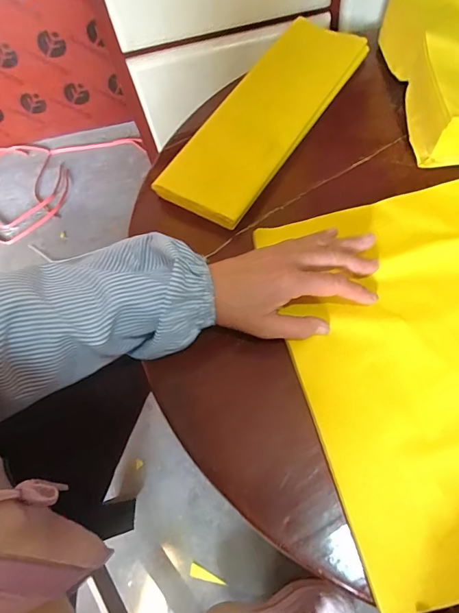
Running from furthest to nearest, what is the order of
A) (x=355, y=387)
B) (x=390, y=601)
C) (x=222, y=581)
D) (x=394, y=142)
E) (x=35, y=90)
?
(x=35, y=90)
(x=222, y=581)
(x=394, y=142)
(x=355, y=387)
(x=390, y=601)

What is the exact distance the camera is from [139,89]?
2.263 feet

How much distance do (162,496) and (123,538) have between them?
0.10 meters

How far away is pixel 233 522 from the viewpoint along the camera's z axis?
2.532 ft

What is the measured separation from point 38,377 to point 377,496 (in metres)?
0.29

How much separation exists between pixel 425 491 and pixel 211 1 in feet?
2.29

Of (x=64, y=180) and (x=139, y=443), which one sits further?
(x=64, y=180)

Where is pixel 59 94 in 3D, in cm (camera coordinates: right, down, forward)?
(-51.1, -63.7, 118.2)

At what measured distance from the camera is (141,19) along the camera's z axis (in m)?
0.66

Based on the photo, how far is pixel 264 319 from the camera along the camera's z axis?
35.4 centimetres

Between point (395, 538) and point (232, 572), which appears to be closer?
point (395, 538)

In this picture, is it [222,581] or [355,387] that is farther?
[222,581]

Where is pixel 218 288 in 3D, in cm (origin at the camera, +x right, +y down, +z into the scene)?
(-1.0, -1.7, 36.0)

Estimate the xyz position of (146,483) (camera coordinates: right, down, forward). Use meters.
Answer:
(-0.170, 0.359, 0.802)

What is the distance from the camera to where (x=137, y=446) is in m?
0.87

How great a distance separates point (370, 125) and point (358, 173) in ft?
0.34

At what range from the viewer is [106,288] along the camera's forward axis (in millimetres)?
338

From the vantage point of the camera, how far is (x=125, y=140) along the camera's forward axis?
4.157 ft

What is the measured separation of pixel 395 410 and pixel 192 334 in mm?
192

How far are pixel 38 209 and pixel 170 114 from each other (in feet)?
2.09

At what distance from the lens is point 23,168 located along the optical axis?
1.26 m

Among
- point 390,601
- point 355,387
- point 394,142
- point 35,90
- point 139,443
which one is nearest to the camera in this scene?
point 390,601

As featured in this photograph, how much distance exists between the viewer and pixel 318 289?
0.36 meters
